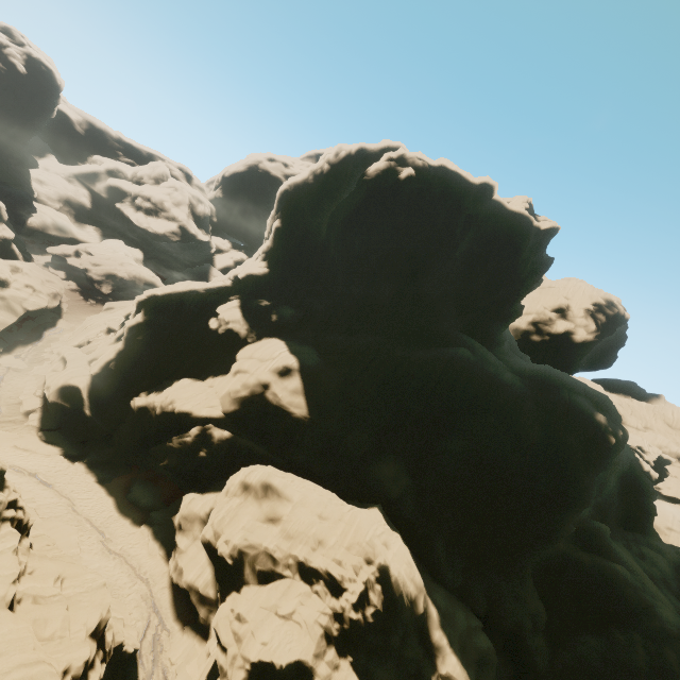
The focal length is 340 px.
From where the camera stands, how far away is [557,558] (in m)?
33.3

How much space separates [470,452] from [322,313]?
70.4ft

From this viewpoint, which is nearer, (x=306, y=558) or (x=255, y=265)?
(x=306, y=558)

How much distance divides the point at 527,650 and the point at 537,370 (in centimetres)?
2525

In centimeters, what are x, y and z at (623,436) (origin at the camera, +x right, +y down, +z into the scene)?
(2673, 908, 3209)

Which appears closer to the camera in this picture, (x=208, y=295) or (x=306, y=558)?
(x=306, y=558)

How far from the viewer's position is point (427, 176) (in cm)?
3597

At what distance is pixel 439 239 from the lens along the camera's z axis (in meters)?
37.3

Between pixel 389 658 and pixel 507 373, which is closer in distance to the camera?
pixel 389 658

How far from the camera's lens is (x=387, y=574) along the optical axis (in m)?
20.5

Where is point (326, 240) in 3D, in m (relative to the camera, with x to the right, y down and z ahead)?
(-1.54, -11.50, 39.34)

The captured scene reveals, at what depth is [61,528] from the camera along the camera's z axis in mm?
24766

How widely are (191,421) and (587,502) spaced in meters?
34.4

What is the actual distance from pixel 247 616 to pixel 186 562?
8.82m

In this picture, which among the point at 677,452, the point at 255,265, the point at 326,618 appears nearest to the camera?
the point at 326,618

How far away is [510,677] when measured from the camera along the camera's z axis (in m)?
26.7

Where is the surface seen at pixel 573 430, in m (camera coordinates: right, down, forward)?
(21.09, 8.22, 30.75)

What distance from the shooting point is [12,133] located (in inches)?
2478

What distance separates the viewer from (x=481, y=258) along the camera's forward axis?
41.7 m

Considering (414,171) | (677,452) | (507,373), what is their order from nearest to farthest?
(414,171)
(507,373)
(677,452)

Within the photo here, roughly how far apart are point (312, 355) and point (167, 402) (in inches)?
560

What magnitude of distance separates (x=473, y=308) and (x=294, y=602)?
3628 cm

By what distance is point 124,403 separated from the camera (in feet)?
114
